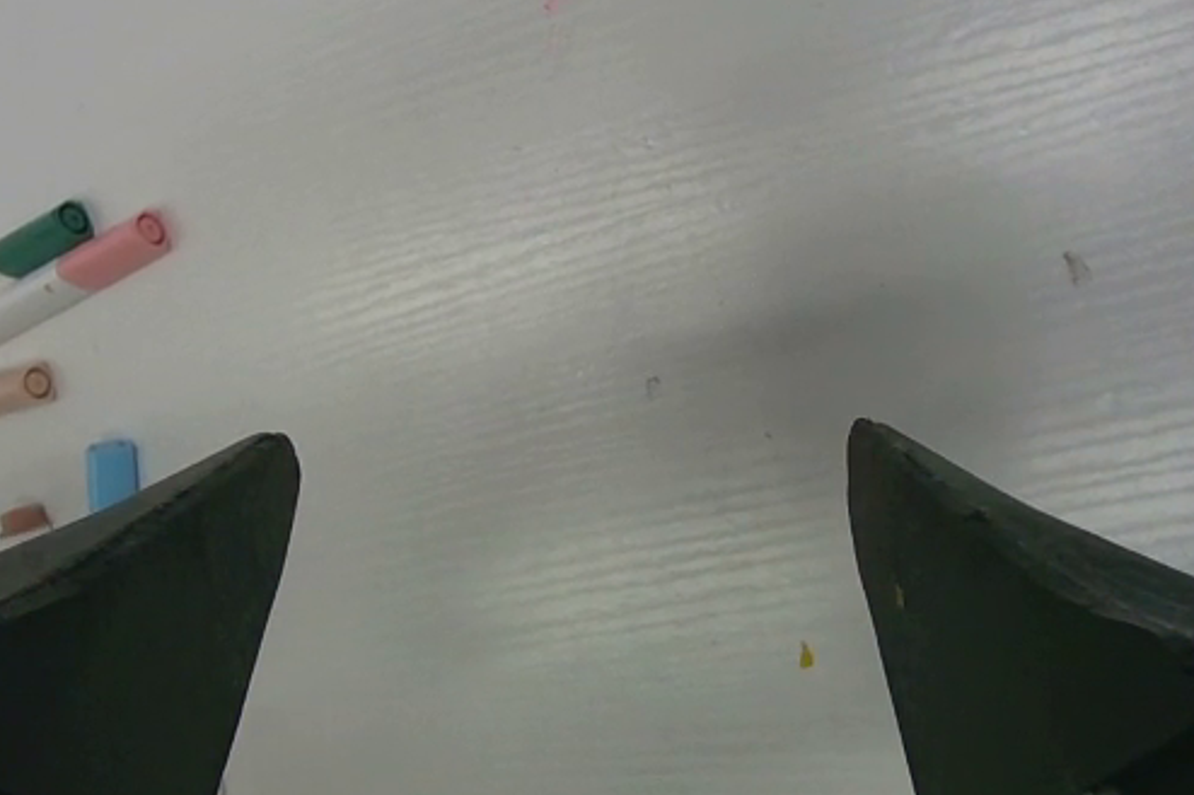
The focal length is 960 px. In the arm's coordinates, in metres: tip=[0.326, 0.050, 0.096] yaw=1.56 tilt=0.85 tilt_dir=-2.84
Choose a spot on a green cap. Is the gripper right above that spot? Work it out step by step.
Green cap: at (56, 233)
Going straight down, the gripper lands at: (683, 384)
Error right in the image ≈ -0.173 m
Error up in the image ≈ 0.037 m
Image right, in the arm's axes = (cos(yaw), sin(yaw)) = (cos(1.56), sin(1.56)) = (0.011, 1.000)
Image up, in the arm's axes = (-sin(yaw), cos(yaw)) = (-1.000, 0.011)
Move = error right × image right + error up × image up = -0.173 × (0.011, 1.000) + 0.037 × (-1.000, 0.011) = (-0.039, -0.173) m
New position = tip + move = (0.326, 0.050) + (-0.039, -0.173) = (0.287, -0.123) m
Distance to move = √((-0.039)² + (-0.173)²) = 0.177 m
Lined up (within 0.02 m)? 0.177 ≥ 0.02, so no
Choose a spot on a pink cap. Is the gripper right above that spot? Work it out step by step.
Pink cap: at (131, 245)
Going straight down, the gripper lands at: (683, 384)
Error right in the image ≈ -0.149 m
Error up in the image ≈ 0.033 m
Image right, in the arm's axes = (cos(yaw), sin(yaw)) = (cos(1.56), sin(1.56)) = (0.011, 1.000)
Image up, in the arm's axes = (-sin(yaw), cos(yaw)) = (-1.000, 0.011)
Move = error right × image right + error up × image up = -0.149 × (0.011, 1.000) + 0.033 × (-1.000, 0.011) = (-0.035, -0.149) m
New position = tip + move = (0.326, 0.050) + (-0.035, -0.149) = (0.291, -0.099) m
Distance to move = √((-0.035)² + (-0.149)²) = 0.153 m
Lined up (within 0.02 m)? 0.153 ≥ 0.02, so no
